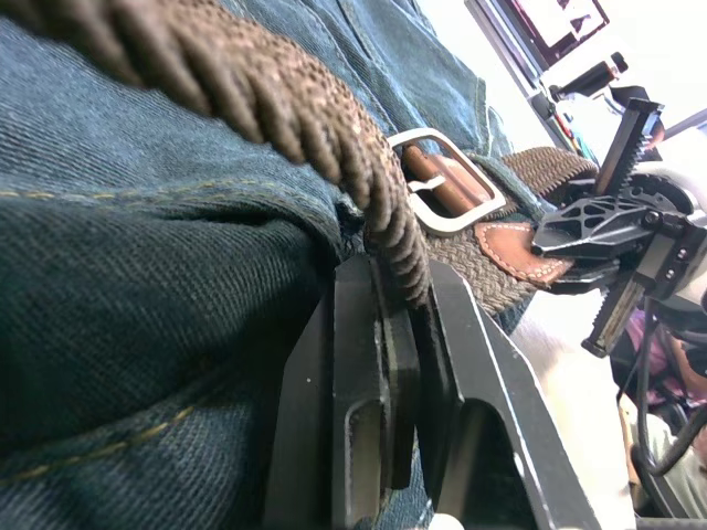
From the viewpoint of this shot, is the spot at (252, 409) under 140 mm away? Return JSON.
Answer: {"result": true}
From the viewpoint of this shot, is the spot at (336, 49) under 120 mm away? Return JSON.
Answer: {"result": false}
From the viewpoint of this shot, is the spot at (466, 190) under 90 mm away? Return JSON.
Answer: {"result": false}
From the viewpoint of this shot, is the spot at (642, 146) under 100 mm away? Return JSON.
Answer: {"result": false}
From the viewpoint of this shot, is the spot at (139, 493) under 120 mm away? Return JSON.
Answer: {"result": true}
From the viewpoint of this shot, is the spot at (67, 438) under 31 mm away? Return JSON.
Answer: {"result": false}
